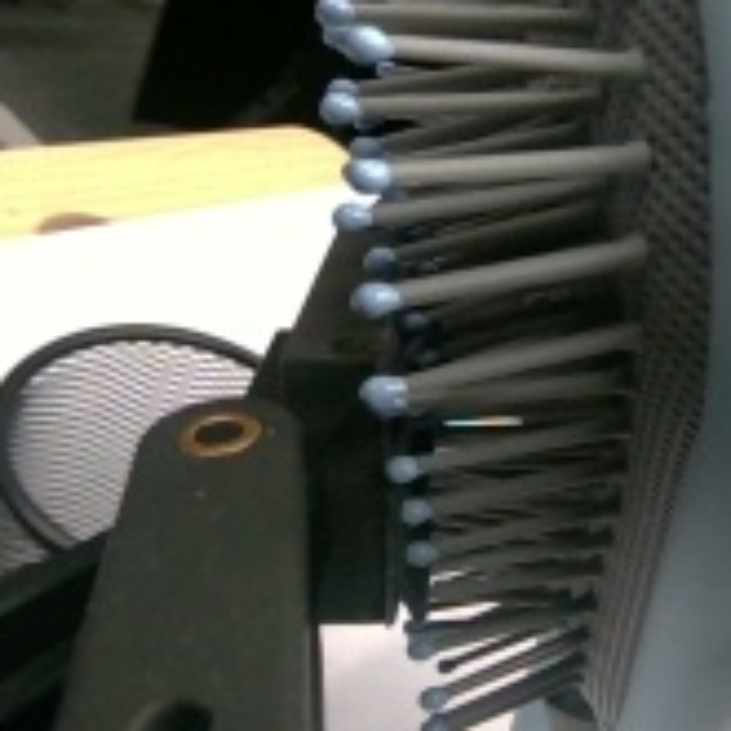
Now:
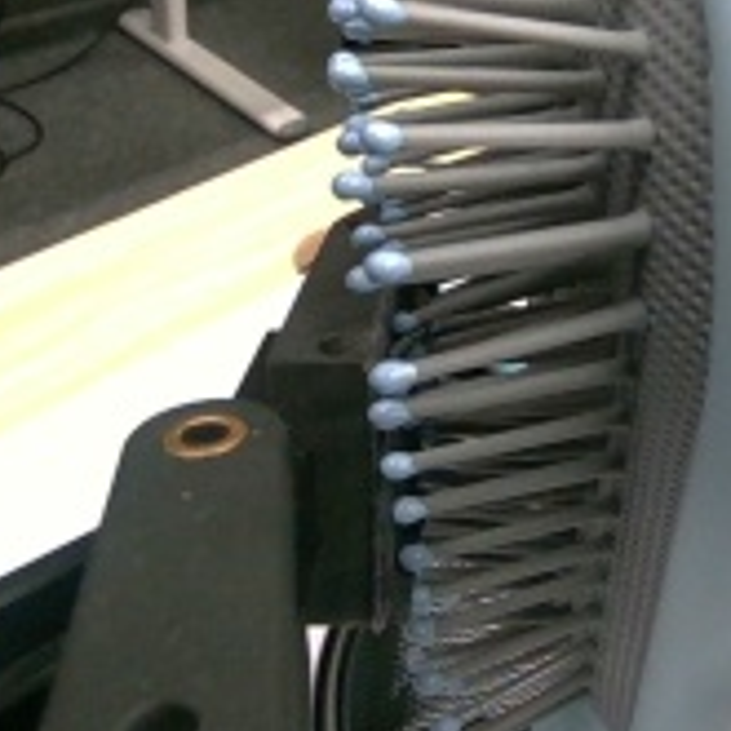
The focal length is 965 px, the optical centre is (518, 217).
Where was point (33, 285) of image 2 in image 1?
out of view
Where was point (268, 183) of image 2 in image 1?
[30, 167]
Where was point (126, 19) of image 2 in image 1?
out of view
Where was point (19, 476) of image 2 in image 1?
out of view
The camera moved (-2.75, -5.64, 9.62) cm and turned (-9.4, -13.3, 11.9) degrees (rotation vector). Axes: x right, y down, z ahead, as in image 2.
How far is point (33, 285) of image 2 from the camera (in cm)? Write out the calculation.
Same point in image 1: out of view, so can't triangulate
Depth ≈ 38.3 cm
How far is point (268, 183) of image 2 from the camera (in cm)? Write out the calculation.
Same point in image 1: (30, 167)
Lens distortion: small
Without the rotation = (30, 167) rotated by (9.4, 13.3, -11.9) degrees = (265, 90)
Disparity in y = 90 - 183 = -93 px
Pixels from centre = 90 - 217 = -127 px
Depth = (focal length · move down - pixels from centre · move ahead) / disparity = (965 · (-5.64) - (-127) · 9.62) / (-93) = (-5442.6 - (-1221.74)) / (-93) = -4220.86 / (-93) = 45.4 cm
